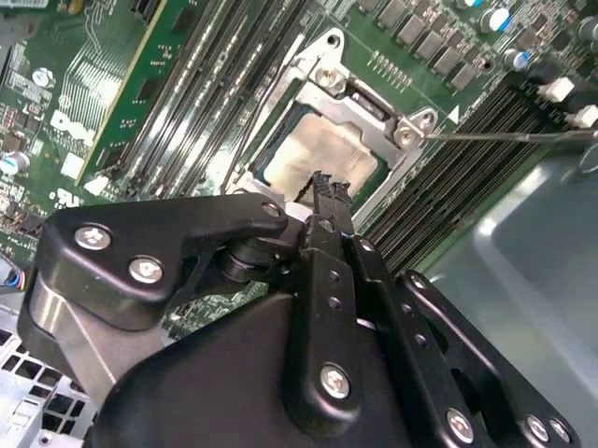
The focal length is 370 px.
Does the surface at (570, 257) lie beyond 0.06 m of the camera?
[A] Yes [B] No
[A] Yes
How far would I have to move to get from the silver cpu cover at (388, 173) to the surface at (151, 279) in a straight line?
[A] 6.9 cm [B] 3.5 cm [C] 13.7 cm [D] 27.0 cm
[C] 13.7 cm
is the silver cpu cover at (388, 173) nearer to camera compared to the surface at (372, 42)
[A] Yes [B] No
[B] No
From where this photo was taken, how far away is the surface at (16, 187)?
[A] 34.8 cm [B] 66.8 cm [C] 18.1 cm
[C] 18.1 cm
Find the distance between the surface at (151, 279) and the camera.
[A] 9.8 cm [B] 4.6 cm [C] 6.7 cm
[C] 6.7 cm
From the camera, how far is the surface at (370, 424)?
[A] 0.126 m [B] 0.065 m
[B] 0.065 m
